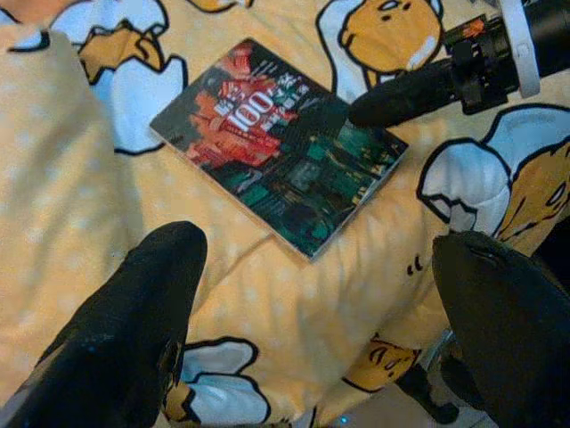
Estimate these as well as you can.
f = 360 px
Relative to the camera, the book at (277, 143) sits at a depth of 332 millimetres.
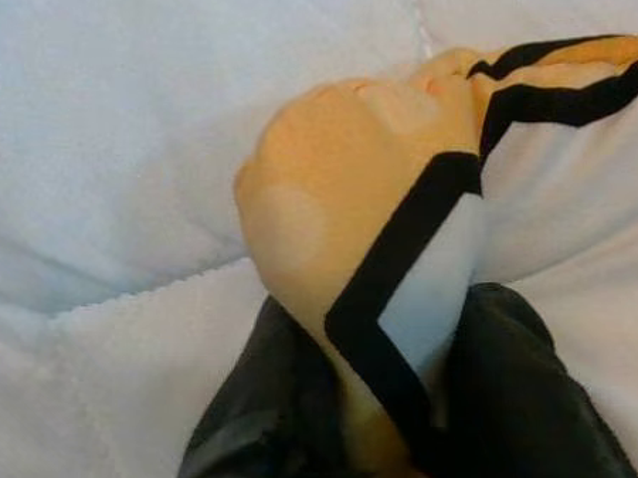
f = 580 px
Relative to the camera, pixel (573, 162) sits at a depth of 95 millimetres.
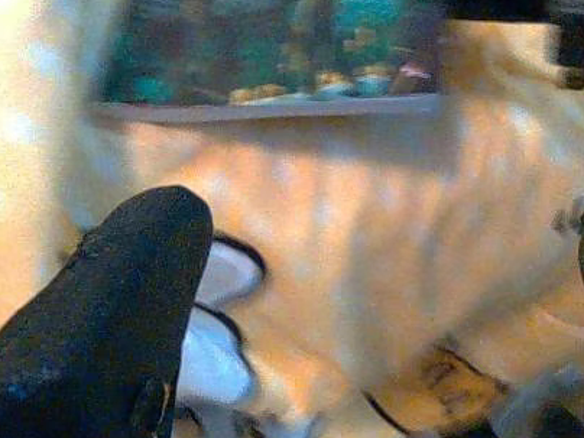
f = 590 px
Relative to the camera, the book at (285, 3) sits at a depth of 236 millimetres.
